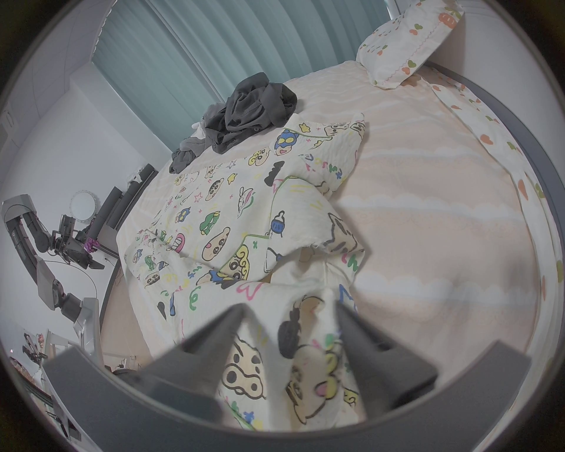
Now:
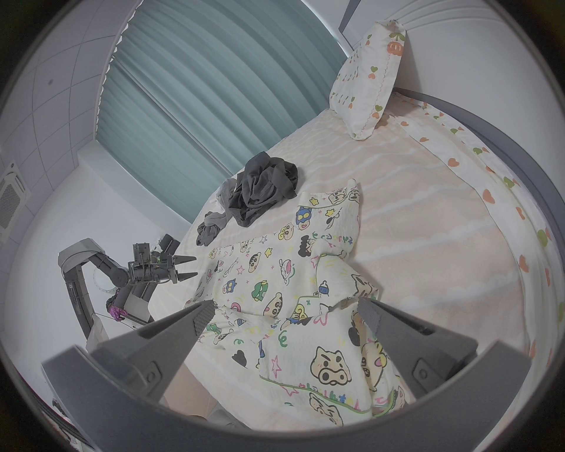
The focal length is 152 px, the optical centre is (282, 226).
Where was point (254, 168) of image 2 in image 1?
[245, 86]
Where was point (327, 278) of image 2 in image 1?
[287, 208]
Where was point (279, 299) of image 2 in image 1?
[225, 235]
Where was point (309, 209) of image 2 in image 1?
[295, 134]
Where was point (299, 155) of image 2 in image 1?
[304, 91]
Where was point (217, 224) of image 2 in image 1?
[193, 150]
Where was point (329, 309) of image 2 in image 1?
[277, 260]
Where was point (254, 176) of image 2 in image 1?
[241, 93]
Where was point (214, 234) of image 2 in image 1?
[188, 162]
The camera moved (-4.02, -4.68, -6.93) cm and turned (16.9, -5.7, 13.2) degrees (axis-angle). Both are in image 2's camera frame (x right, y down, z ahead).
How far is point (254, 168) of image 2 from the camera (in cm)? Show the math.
Match in image 1: (245, 86)
Lens distortion: too large to triangulate
Depth ≈ 48.3 cm
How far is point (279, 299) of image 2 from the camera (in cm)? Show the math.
Match in image 1: (225, 235)
Lens distortion: small
Without the rotation = (225, 235) rotated by (-16.9, 5.7, -13.2) degrees = (247, 293)
Disparity in x = 247 − 279 = -32 px
Pixels from centre = 247 − 282 = -35 px
Depth = (focal length × move right − pixels from centre × move ahead) ÷ disparity = (152 × (-4.02) − (-35) × (-6.93)) ÷ (-32) = (-611.04 − 242.55) ÷ (-32) = -853.59 ÷ (-32) = 26.7 cm
